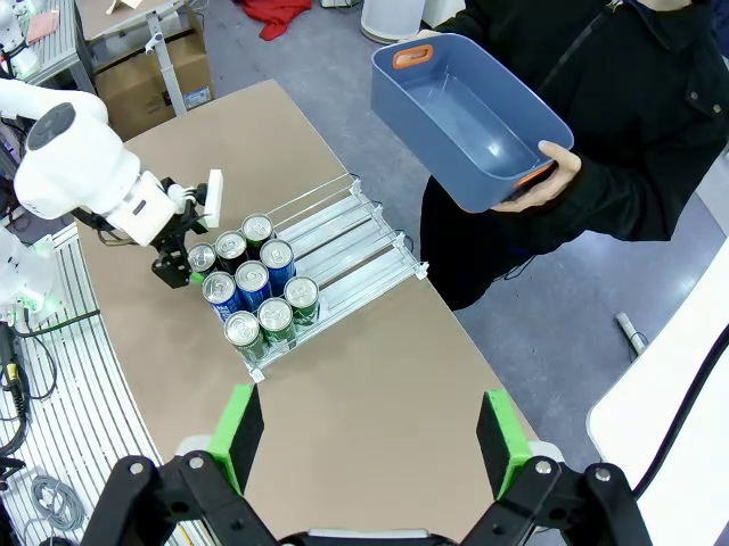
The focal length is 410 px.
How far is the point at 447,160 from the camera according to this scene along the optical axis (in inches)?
20.85

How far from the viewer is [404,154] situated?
2.034 meters

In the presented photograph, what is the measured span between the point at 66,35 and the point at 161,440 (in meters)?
1.787

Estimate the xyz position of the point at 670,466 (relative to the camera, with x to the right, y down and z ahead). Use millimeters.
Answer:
(706, 418, 684)

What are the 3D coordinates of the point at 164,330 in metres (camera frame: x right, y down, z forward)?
(-0.368, 0.083, 0.696)

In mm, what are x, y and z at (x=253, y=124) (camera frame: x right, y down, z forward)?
(-260, -381, 896)

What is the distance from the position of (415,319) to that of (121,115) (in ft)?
6.121

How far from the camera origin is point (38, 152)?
31.5cm

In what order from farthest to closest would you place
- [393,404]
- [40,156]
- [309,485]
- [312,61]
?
[312,61], [393,404], [309,485], [40,156]

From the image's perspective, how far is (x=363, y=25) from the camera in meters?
2.307

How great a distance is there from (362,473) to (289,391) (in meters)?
0.188

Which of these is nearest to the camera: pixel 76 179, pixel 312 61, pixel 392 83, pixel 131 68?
pixel 76 179

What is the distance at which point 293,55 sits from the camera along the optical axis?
2.241 meters

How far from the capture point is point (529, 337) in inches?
69.36

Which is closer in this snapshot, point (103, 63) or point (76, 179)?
point (76, 179)

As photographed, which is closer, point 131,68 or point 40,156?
point 40,156

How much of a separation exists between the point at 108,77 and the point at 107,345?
157.5cm

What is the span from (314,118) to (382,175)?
0.499m

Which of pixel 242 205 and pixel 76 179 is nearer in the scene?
pixel 76 179

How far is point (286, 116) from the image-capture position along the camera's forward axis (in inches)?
36.07

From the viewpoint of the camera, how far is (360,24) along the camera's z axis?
245.0 cm

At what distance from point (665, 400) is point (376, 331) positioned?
2.313ft

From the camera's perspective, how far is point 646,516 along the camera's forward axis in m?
0.641
